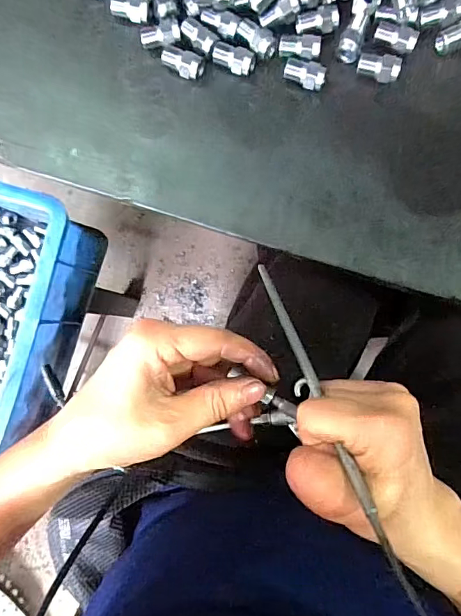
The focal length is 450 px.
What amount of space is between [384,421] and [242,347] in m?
0.080

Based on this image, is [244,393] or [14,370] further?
[14,370]

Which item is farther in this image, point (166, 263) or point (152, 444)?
point (166, 263)

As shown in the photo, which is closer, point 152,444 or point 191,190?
point 152,444

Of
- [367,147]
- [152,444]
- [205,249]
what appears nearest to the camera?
[152,444]

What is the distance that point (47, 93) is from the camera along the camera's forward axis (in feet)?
1.146

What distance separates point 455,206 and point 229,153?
166 mm

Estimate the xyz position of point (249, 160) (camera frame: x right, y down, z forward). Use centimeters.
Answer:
(1.4, -10.9, 33.4)

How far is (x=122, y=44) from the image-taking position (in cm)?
34.1

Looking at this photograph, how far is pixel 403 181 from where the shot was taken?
1.044 ft

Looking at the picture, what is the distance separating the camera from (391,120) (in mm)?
322

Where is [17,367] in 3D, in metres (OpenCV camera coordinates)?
(-0.202, 0.057, 0.426)

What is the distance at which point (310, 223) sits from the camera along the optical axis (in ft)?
1.064

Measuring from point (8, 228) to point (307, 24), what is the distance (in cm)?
42.2

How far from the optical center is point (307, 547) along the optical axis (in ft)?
0.979

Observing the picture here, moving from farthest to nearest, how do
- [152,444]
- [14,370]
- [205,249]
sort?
[205,249], [14,370], [152,444]

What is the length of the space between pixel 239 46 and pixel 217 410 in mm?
255

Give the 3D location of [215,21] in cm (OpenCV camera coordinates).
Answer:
(-1.1, -20.4, 32.5)

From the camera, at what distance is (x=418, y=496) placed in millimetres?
225

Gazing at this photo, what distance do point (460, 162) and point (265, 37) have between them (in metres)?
0.162

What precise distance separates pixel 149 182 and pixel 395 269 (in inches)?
7.53

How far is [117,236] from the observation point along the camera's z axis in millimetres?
946

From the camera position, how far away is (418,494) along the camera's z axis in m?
0.225
